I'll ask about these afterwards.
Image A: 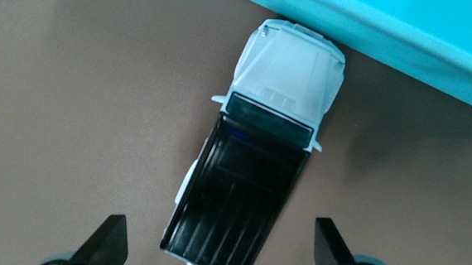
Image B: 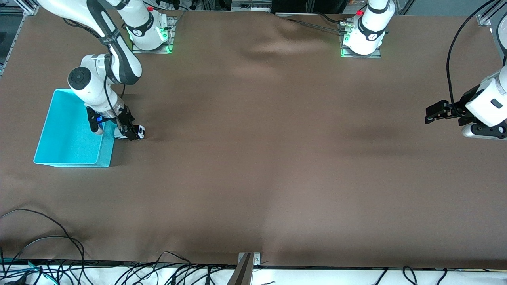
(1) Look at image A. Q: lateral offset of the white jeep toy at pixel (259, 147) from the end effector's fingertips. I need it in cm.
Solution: Right: 1.7 cm.
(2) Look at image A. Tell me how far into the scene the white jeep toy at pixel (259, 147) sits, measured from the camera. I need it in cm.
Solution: 13.7 cm.
